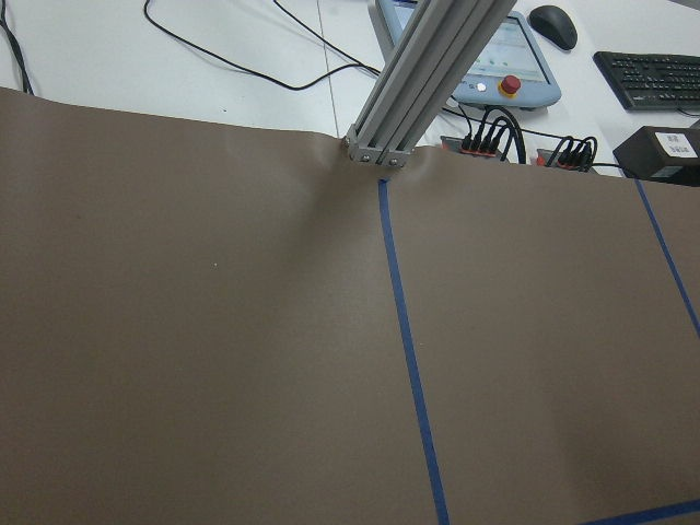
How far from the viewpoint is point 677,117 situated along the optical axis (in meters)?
1.017

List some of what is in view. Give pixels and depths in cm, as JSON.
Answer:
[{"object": "metal post", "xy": [421, 78], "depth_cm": 44.2}]

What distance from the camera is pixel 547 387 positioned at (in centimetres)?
49.8

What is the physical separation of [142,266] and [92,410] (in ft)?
0.384

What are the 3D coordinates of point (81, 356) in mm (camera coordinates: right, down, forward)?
(-196, 67, 369)

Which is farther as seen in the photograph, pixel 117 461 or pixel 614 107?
pixel 614 107

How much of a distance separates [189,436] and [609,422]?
15.79 inches

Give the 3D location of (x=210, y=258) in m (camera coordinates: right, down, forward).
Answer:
(-0.120, -0.005, 0.436)

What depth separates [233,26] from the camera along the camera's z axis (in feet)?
2.359

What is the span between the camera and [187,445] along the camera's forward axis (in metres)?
0.368

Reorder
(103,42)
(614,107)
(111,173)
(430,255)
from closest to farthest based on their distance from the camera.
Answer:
(111,173) < (430,255) < (103,42) < (614,107)

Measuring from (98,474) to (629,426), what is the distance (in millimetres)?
484

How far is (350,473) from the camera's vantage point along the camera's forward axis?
0.398 m

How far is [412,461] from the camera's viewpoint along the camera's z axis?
1.377 ft

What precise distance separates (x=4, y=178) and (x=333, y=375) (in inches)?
12.21

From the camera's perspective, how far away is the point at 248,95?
672 mm

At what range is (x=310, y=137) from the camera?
1.736 feet

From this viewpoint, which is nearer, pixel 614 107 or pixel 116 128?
pixel 116 128
